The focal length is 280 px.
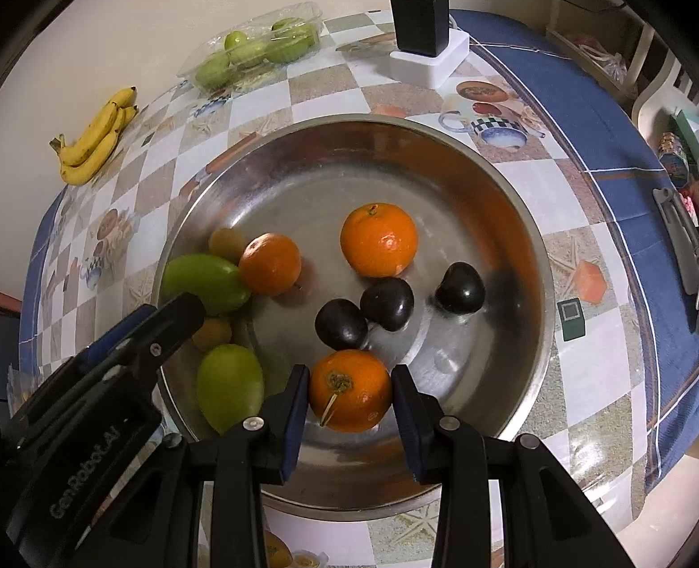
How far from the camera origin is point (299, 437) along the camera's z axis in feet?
0.270

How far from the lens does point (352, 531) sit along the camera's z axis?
0.115 meters

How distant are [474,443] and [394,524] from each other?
0.357 feet

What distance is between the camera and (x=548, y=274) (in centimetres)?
10.9

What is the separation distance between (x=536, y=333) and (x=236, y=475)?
13.1cm

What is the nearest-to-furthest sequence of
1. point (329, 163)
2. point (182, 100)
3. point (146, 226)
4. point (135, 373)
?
point (135, 373) < point (329, 163) < point (146, 226) < point (182, 100)

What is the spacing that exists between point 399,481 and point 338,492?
0.031m

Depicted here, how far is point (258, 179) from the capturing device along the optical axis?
17.8cm

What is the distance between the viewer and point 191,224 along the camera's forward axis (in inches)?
6.49

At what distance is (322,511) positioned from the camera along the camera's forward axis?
0.097m

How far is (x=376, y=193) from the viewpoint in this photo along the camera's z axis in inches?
6.77

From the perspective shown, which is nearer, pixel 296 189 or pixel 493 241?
pixel 493 241

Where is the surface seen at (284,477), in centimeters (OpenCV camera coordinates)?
(-1.8, 5.2, 6.0)

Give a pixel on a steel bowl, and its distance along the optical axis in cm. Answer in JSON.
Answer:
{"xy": [361, 119], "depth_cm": 15.6}

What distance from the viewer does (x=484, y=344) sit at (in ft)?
0.441

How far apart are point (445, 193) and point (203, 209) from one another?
161mm

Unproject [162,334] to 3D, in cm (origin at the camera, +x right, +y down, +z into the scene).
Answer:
(-7.3, 1.9, 8.7)

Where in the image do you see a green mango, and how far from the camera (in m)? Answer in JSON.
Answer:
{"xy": [229, 388], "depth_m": 0.125}

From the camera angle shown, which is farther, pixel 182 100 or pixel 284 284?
pixel 182 100
